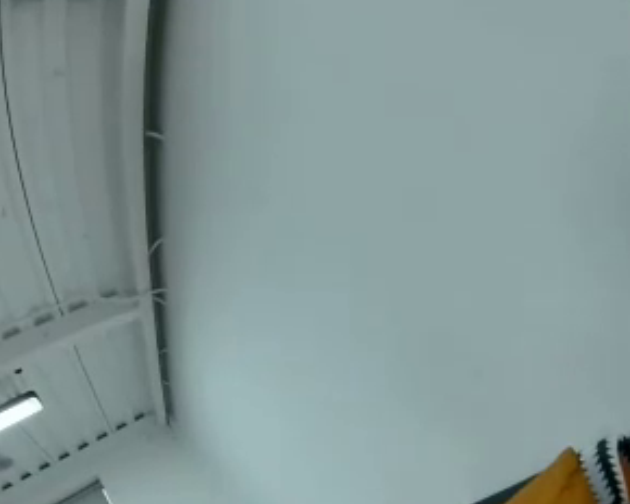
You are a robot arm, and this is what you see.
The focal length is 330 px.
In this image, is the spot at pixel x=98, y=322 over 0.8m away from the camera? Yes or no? Yes.
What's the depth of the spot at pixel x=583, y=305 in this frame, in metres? Its depth is about 0.514m.
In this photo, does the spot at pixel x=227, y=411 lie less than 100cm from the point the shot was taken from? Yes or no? No.
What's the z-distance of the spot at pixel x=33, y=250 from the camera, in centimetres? It's about 138.6cm away.
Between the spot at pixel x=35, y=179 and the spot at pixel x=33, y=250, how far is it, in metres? About 0.381m.
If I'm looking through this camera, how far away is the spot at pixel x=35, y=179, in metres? About 1.266m from the camera.
